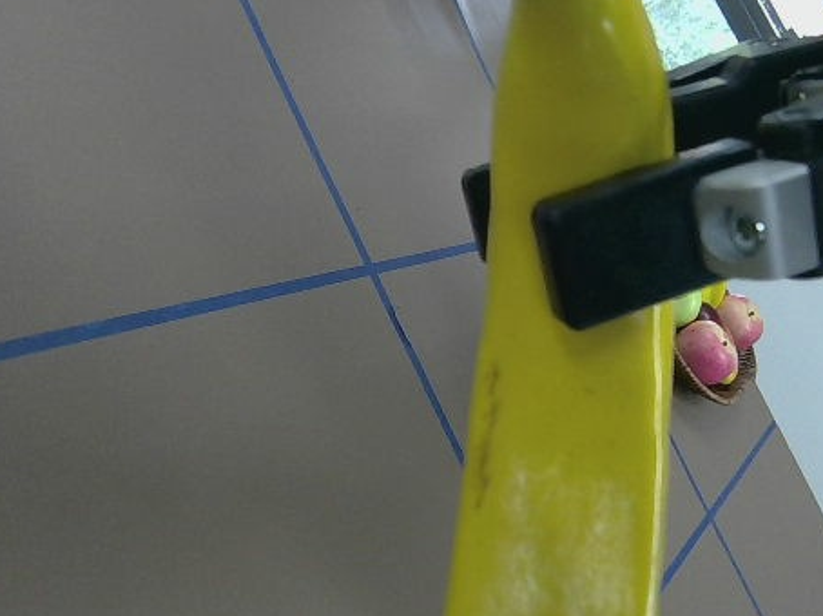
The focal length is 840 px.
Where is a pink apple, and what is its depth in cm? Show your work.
Position in the image: (709, 354)
Endpoints: (693, 323), (723, 383)
Size in the image = √((723 − 693)² + (383 − 323)²) = 67 px
Real size ≈ 8.9 cm
Distance = focal length × real size / size in the image = 840 × 8.9 / 67 = 111.6 cm
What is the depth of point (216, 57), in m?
0.681
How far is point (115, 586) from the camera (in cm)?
43.9
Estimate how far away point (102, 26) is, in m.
0.598
